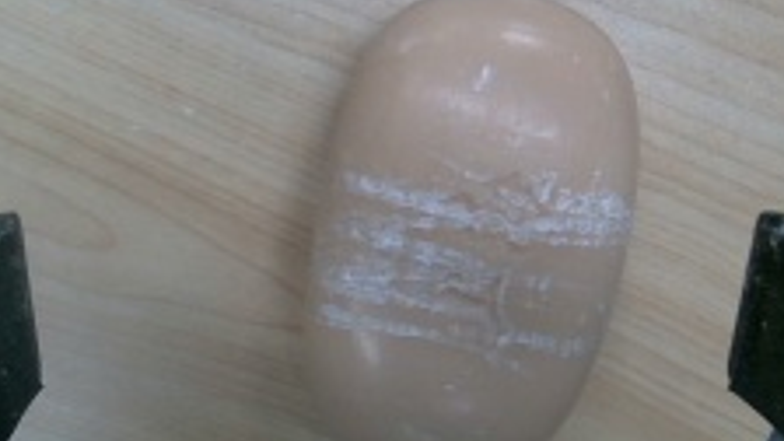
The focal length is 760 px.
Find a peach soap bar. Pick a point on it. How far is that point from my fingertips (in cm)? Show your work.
Where the fingertips would meet: pixel (401, 278), depth ~ 11.2 cm
Peach soap bar: pixel (477, 229), depth ~ 12.8 cm
Forward = object depth - fingertip depth = 12.8 - 11.2 = 1.6 cm
Right of the fingertips ~ 1.4 cm
Down from the fingertips ~ -0.7 cm
Straight-line distance = sqrt(forward**2 + right**2 + down**2) = sqrt(1.6**2 + 1.4**2 + (-0.7)**2) = 2.2 cm
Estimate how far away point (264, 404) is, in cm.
15.8
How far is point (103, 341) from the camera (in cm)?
15.3
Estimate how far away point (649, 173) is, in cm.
15.6
